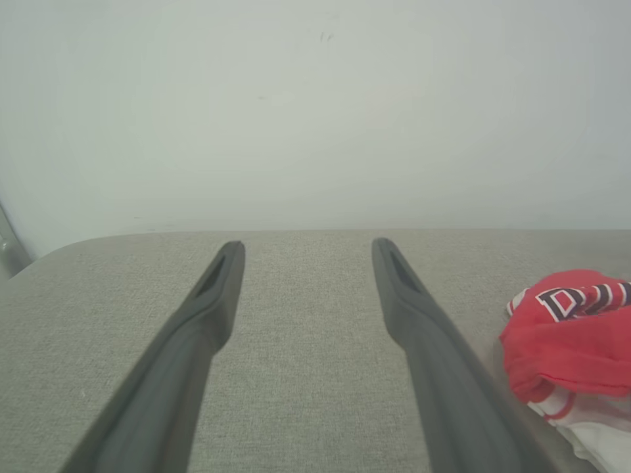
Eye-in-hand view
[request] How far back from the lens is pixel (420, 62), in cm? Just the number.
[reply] 50.9
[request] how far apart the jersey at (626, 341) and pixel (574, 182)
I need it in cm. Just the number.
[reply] 60.1
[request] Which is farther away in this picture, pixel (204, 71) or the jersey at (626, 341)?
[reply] pixel (204, 71)
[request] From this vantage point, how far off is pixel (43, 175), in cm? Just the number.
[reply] 60.9
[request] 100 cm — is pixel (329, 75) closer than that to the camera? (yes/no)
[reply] Yes.
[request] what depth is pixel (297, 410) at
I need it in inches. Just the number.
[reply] 8.8
